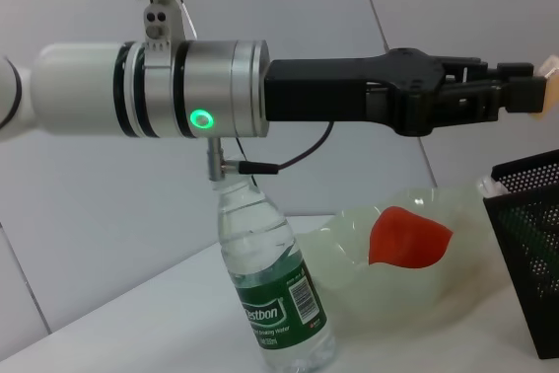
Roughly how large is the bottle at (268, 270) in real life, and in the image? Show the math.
True size: about 15.9 cm
Edges: (229, 175), (310, 372)
Size in pixels = sqrt((310 - 229)^2 + (372 - 175)^2) = 213 px
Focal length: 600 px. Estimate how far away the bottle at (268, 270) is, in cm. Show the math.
Depth = focal length * true size / size in pixels = 600 * 15.9 / 213 = 44.8 cm
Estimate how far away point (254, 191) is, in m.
0.452
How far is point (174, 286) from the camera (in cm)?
84.0
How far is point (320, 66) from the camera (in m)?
0.351
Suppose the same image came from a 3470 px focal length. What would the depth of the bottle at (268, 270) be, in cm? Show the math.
Depth = focal length * true size / size in pixels = 3470 * 15.9 / 213 = 259.0 cm
